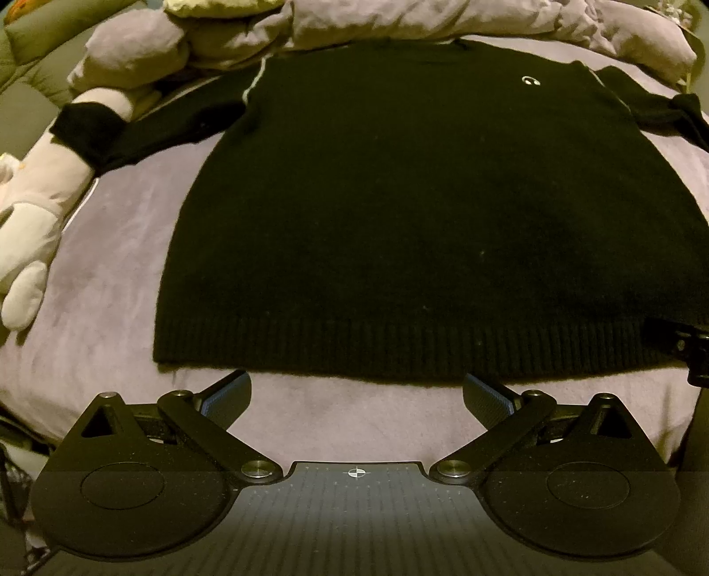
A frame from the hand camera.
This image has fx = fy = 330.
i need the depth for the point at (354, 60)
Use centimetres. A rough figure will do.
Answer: Roughly 46 cm
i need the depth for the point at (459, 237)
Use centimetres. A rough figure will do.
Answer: Roughly 26 cm
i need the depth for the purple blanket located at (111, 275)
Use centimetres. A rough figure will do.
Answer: Roughly 29 cm
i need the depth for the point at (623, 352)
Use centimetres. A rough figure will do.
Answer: Roughly 20 cm
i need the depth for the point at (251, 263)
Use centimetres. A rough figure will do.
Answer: Roughly 26 cm
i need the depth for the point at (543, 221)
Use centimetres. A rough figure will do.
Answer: Roughly 25 cm
